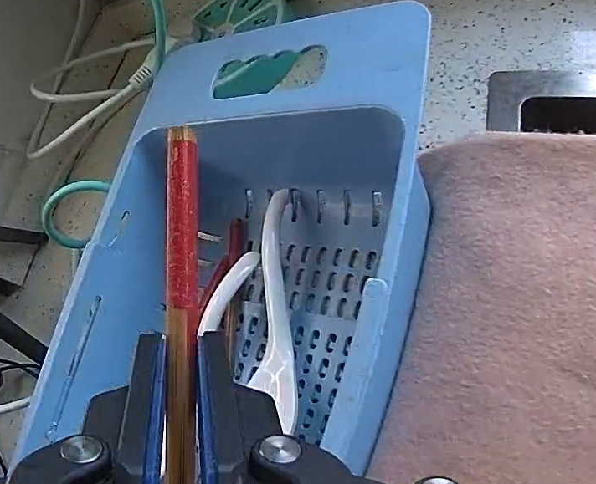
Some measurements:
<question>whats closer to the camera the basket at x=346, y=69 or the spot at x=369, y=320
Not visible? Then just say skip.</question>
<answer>spot at x=369, y=320</answer>
